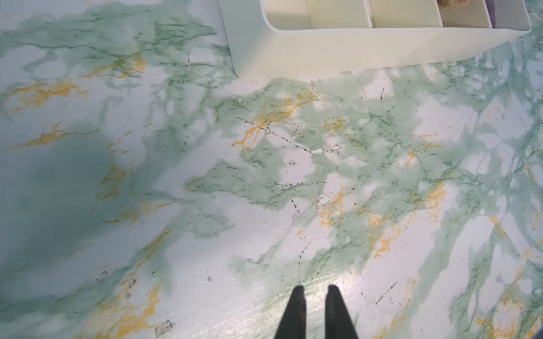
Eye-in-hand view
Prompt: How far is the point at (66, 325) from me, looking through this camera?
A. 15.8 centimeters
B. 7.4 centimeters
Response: A. 15.8 centimeters

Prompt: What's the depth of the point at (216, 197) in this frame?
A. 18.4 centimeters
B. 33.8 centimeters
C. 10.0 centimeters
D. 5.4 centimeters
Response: A. 18.4 centimeters

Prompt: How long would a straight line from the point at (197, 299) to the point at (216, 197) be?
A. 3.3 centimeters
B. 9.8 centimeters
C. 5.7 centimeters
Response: C. 5.7 centimeters

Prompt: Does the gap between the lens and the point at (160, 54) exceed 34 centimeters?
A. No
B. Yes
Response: A. No

